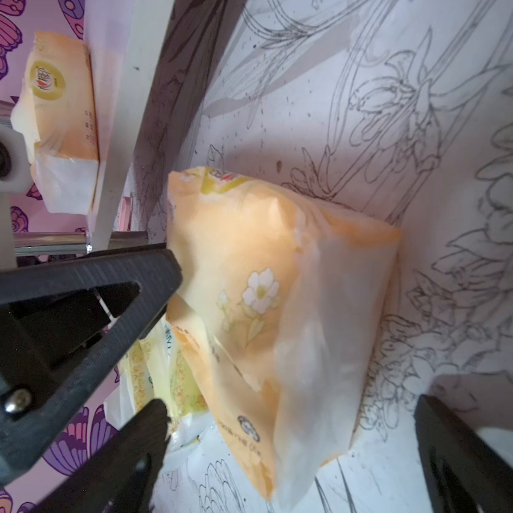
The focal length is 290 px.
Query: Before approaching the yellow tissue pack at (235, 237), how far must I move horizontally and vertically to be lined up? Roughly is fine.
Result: 0.02m to the left and 0.05m up, then it's aligned.
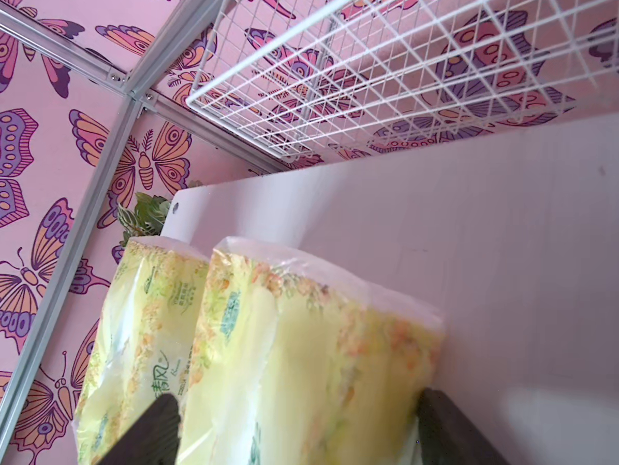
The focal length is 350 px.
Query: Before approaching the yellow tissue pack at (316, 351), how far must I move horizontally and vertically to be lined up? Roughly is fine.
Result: 0.00m to the right and 0.02m up, then it's aligned.
